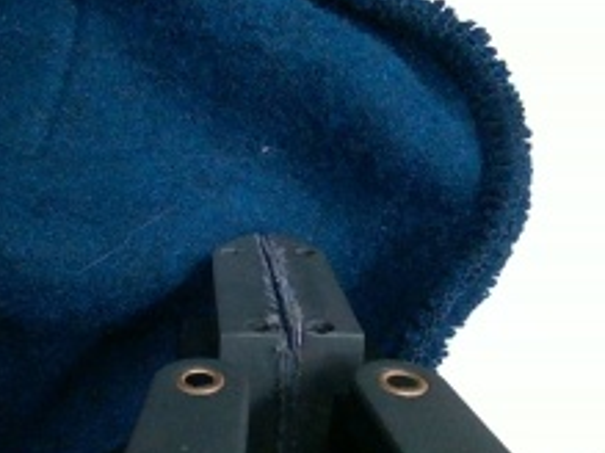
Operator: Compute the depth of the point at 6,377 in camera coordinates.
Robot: 84 millimeters
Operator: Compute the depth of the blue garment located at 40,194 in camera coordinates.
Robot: 88 millimeters
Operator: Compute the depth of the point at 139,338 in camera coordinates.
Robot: 92 millimeters
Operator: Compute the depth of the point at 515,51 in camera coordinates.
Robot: 163 millimeters
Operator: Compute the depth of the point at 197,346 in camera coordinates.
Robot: 84 millimeters
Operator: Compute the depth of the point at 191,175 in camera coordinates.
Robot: 99 millimeters
